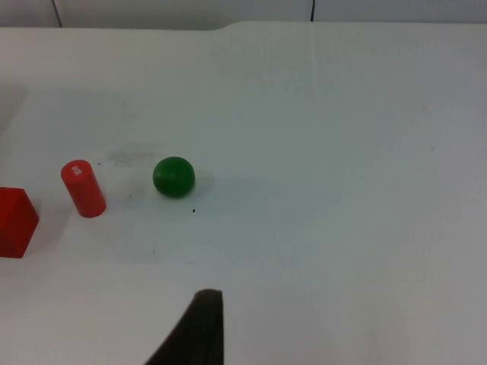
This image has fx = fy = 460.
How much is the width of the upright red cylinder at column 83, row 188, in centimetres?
It measures about 2.7 cm.

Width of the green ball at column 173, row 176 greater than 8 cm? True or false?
False

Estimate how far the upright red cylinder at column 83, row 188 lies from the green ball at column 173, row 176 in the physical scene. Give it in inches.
My estimate is 3.4 in.

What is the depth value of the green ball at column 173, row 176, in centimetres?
The camera is 47.5 cm from the green ball at column 173, row 176.

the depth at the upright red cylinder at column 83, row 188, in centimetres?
Maybe 44.6 cm.

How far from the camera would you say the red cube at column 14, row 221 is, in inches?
Roughly 17.0 in.

